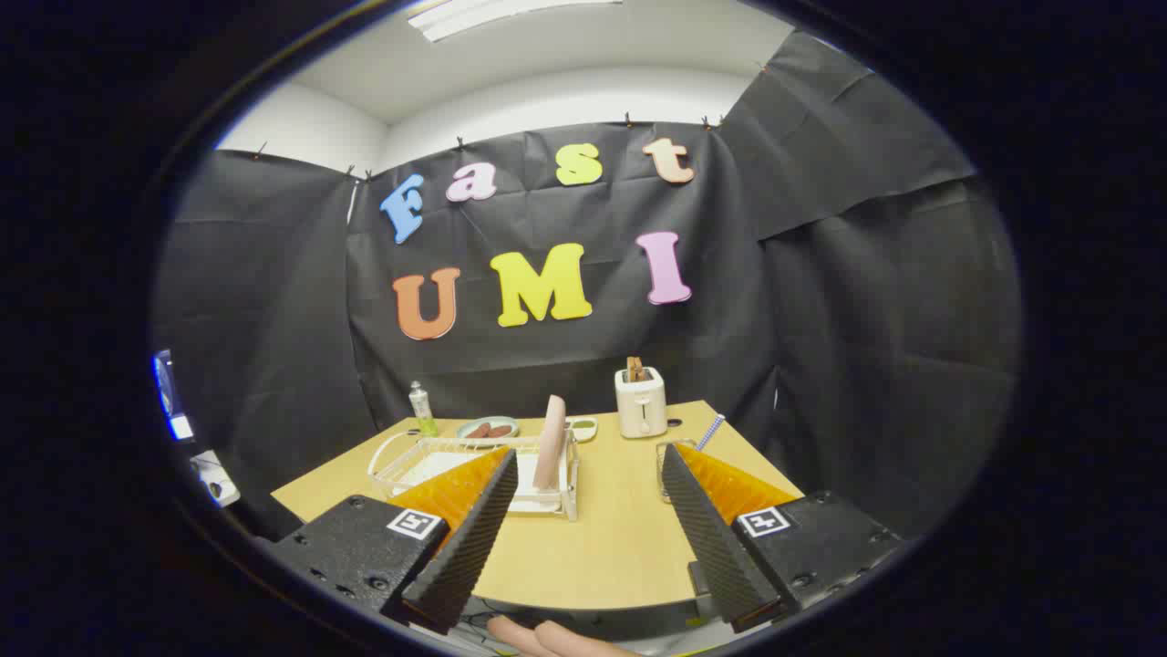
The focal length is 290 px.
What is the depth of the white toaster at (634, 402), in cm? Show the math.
Actual size ~ 11.9 cm
Opposite edges: (617, 405), (664, 399)
Size in pixels = sqrt((664 - 617)**2 + (405 - 399)**2) = 47 px
Depth = focal length * actual size / size in pixels = 290 * 11.9 / 47 = 73.4 cm
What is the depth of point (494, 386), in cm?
104.6
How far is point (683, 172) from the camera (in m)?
1.010
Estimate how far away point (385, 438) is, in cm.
73.1
